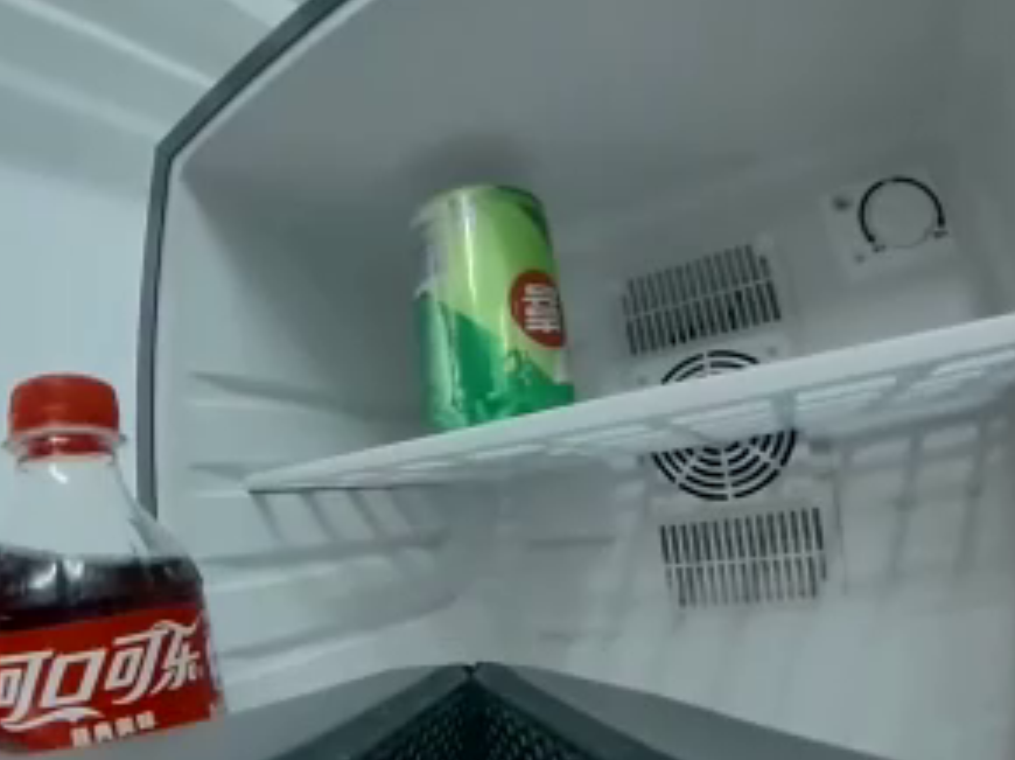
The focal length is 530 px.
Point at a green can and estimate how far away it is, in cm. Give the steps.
Position in the image: (495, 306)
Opposite edges: (420, 312), (559, 295)
Size in pixels = sqrt((559 - 420)^2 + (312 - 295)^2) = 140 px
Physical size ≈ 5.7 cm
Depth = focal length * physical size / size in pixels = 530 * 5.7 / 140 = 21.6 cm
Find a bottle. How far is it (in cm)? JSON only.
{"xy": [82, 635], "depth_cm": 8.5}
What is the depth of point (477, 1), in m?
0.157
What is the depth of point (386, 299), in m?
0.325
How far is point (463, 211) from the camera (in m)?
0.209
